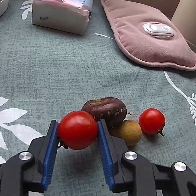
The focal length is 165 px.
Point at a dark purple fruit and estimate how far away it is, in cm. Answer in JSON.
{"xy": [104, 108], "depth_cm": 12.9}
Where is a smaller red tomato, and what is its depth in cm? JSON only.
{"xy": [151, 120], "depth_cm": 14.5}
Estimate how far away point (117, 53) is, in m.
0.240
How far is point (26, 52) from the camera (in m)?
0.198
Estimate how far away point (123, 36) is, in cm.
24.8
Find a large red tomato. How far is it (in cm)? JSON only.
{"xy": [77, 129], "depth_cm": 10.8}
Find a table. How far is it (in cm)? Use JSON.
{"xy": [26, 72], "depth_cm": 17.8}
